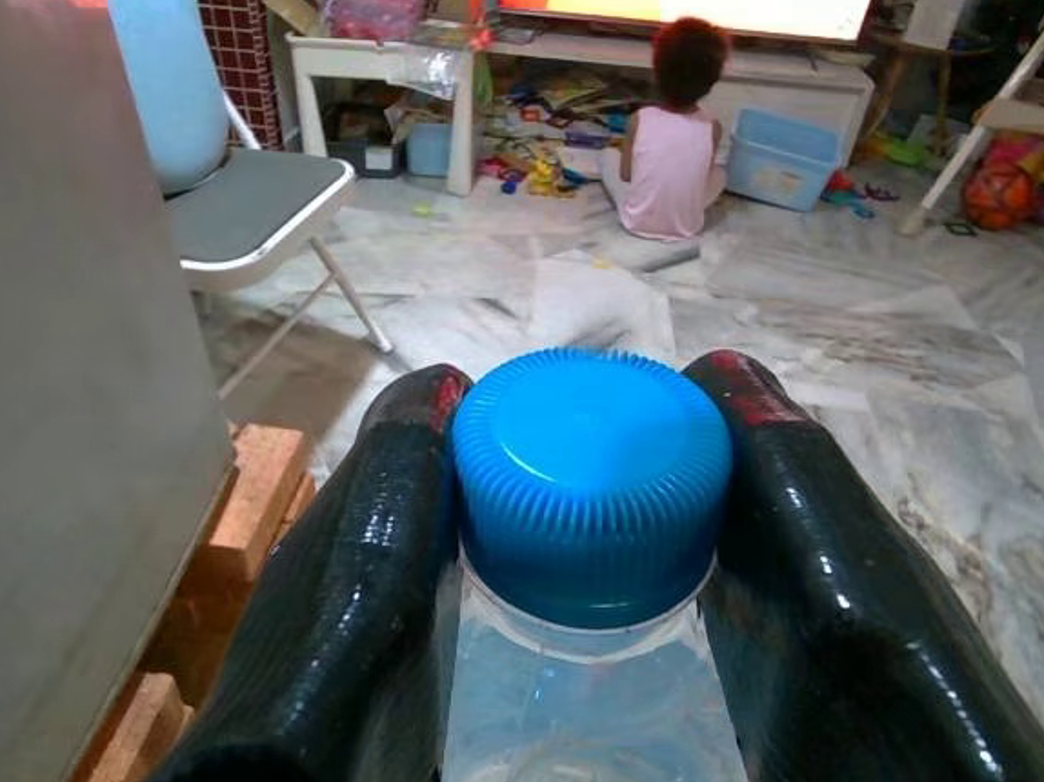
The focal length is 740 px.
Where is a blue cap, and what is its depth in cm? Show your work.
Pixel: (593, 457)
Endpoints: (462, 489), (724, 489)
Size in pixels = 724 − 462 = 262 px
Real size ≈ 2.5 cm
Distance from the camera = focal length × real size ÷ size in pixels = 740 × 2.5 ÷ 262 = 7.1 cm
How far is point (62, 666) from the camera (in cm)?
64.0
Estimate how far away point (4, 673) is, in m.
0.574
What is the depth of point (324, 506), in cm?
7.6
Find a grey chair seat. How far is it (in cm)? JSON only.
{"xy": [217, 224], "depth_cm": 104.1}
